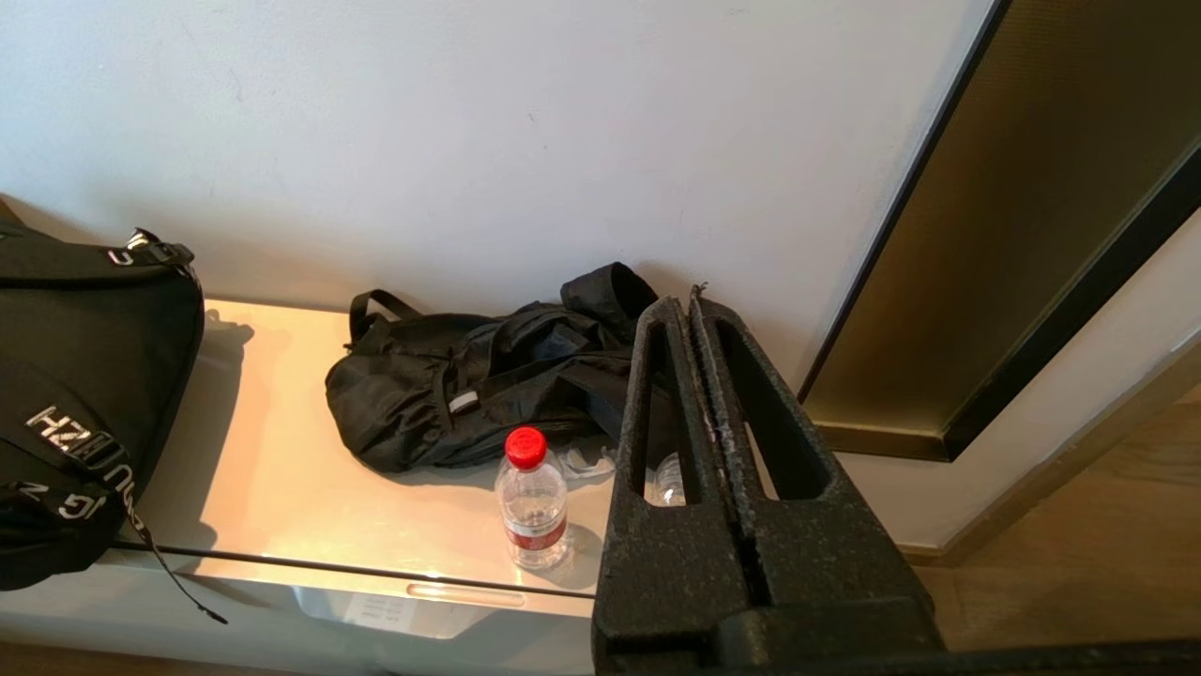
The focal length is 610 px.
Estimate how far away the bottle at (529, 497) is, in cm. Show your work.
Real span ≈ 6.1 cm
Edges: (500, 504), (566, 490)
Span in pixels = sqrt((566 - 500)^2 + (504 - 490)^2) = 67 px
Distance from the camera = focal length * real span / span in pixels = 610 * 6.1 / 67 = 55.5 cm
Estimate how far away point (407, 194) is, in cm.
74.1
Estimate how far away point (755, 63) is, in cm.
58.2
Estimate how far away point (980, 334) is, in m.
0.895
